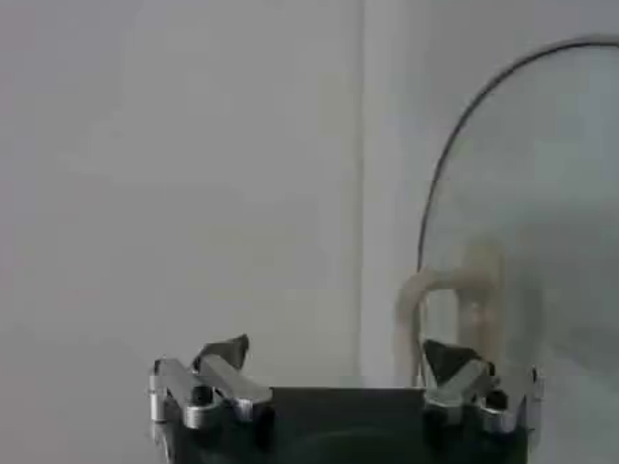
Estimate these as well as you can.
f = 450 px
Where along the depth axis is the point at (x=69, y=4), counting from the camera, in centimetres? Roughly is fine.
48 centimetres
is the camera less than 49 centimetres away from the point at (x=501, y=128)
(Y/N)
Y
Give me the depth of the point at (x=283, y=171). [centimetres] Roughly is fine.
55 centimetres
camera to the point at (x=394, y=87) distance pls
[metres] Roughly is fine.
0.43 metres
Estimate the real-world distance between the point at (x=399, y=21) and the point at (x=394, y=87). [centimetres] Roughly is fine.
6 centimetres
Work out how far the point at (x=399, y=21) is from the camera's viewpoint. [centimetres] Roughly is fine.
40 centimetres
